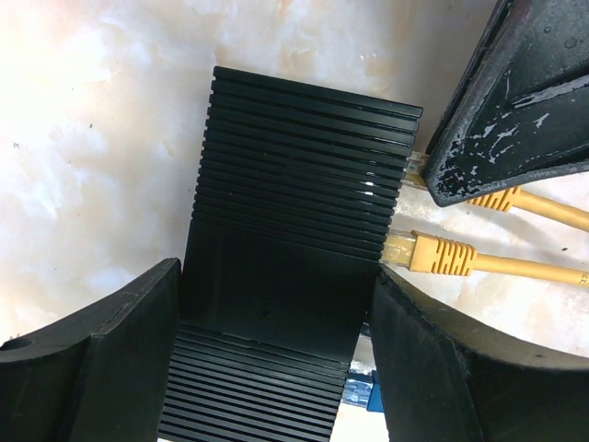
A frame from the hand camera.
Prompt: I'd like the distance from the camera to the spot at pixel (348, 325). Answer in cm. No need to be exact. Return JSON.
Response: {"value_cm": 14}

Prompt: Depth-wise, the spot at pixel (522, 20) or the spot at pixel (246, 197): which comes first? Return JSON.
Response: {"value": "spot at pixel (522, 20)"}

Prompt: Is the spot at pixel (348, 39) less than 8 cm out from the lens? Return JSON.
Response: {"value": false}

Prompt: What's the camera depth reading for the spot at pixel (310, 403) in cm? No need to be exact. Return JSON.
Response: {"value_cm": 14}

